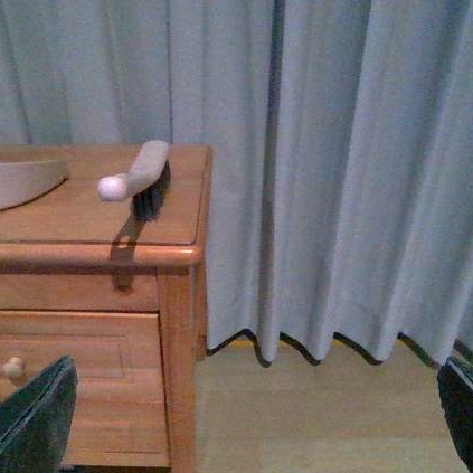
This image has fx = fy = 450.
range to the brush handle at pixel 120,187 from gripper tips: 34 cm
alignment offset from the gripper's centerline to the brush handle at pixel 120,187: left: 10 cm, down: 7 cm
